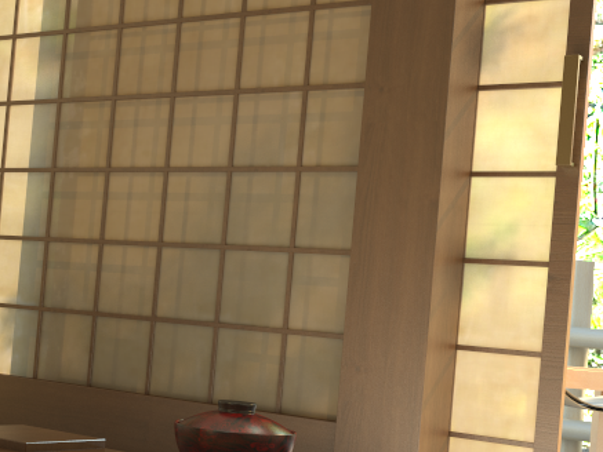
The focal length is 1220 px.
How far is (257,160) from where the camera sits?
3.88 metres

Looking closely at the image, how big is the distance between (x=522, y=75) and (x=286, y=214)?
797 millimetres

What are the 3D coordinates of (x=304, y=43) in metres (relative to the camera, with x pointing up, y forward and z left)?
(0.56, 3.84, 0.00)

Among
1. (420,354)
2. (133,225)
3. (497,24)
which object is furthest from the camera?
(133,225)

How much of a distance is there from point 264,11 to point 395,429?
54.6 inches

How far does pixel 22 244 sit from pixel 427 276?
1638 mm

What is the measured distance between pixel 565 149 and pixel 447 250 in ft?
1.35

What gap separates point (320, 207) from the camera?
3.75m

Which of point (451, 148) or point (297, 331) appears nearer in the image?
point (451, 148)

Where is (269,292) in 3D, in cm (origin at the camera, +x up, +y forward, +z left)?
(-21, 380, 10)

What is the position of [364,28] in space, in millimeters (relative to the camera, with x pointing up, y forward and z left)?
(588, 3737, -184)

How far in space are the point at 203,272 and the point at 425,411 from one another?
0.91 m

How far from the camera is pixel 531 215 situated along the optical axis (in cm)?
352

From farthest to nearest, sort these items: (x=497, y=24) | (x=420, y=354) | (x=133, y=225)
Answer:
(x=133, y=225) > (x=497, y=24) > (x=420, y=354)

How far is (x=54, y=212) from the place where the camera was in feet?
14.1

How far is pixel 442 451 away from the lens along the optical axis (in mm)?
3525

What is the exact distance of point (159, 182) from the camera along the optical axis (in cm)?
407

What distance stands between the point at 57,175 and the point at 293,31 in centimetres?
104

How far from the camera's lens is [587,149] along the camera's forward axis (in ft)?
30.8

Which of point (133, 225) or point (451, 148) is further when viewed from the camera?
point (133, 225)

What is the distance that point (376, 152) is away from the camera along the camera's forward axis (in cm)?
356

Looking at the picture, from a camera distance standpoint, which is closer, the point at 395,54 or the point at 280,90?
the point at 395,54

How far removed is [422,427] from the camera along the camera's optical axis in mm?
3414
